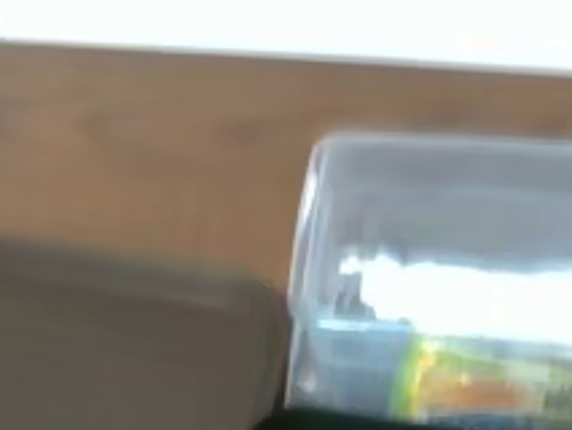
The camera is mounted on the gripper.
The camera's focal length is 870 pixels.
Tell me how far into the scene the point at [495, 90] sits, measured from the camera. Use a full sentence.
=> The range from the camera to the point at [495, 90] is 66.7 cm.
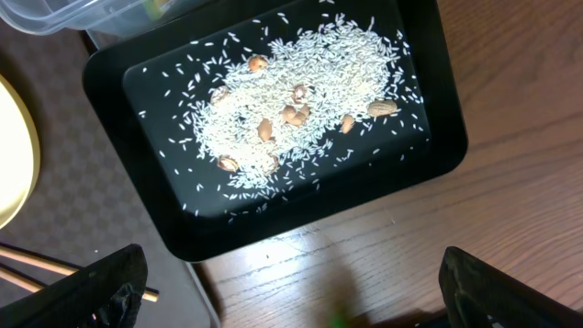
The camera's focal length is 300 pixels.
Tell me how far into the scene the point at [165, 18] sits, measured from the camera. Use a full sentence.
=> The range from the camera to the point at [165, 18] is 23.8 cm.
